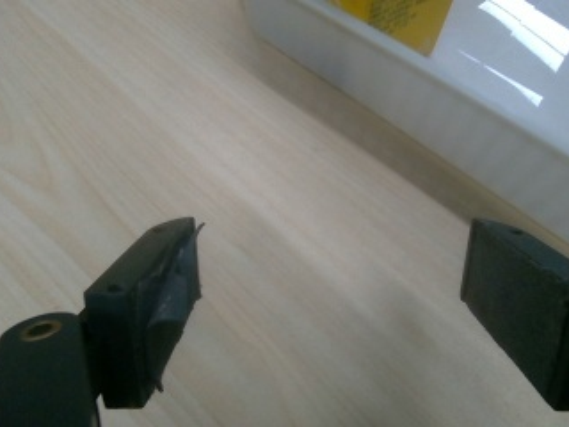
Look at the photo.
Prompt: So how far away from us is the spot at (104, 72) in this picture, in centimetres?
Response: 17.1 cm or so.

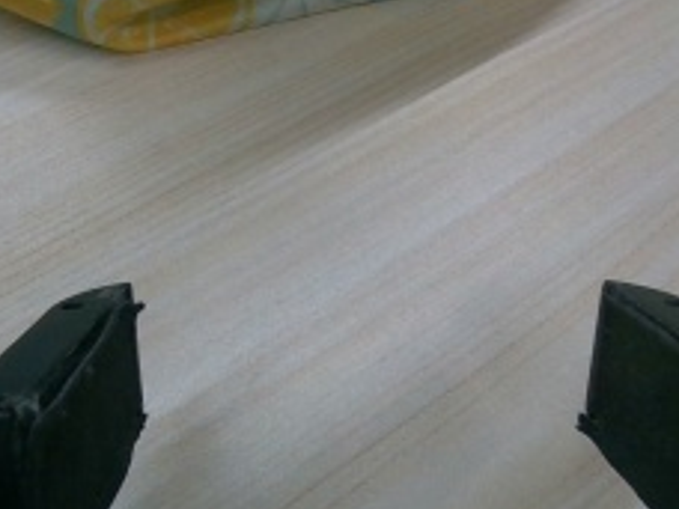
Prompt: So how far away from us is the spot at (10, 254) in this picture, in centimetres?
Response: 13.5 cm or so.

